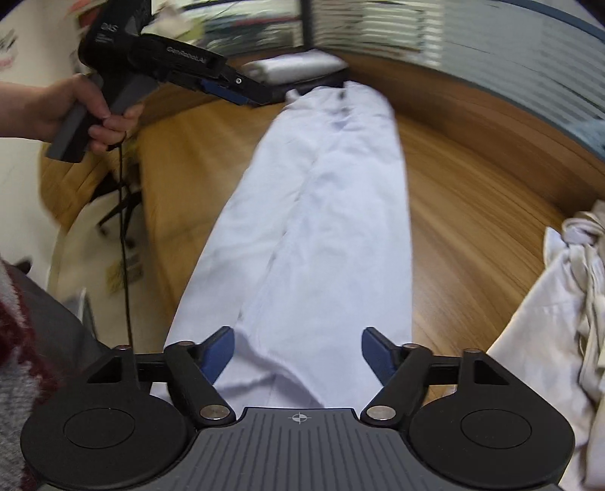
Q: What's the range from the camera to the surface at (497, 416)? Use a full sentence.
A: The z-distance from the camera to the surface at (497, 416) is 4.8 cm.
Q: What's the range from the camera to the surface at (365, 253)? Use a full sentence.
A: The z-distance from the camera to the surface at (365, 253) is 29.3 cm.
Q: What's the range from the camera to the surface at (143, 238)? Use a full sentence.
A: The z-distance from the camera to the surface at (143, 238) is 140.2 cm.
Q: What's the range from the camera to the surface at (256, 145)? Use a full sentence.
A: The z-distance from the camera to the surface at (256, 145) is 50.6 cm.
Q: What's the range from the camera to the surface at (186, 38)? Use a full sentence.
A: The z-distance from the camera to the surface at (186, 38) is 56.9 cm.
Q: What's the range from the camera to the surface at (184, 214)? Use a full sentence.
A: The z-distance from the camera to the surface at (184, 214) is 38.0 cm.
